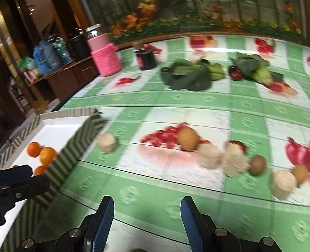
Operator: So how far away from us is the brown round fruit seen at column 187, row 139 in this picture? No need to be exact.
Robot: 0.19 metres.
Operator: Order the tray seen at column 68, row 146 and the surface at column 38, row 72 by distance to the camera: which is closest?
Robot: The tray seen at column 68, row 146.
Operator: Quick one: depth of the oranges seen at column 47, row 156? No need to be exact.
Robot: 0.23 metres.
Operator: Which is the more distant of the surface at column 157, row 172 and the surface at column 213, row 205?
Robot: The surface at column 157, row 172.
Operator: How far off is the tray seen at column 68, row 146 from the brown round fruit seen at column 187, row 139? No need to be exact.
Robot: 0.16 metres.
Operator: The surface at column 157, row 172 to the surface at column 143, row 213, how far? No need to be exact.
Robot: 0.05 metres.
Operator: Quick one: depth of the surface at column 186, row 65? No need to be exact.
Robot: 0.35 metres.
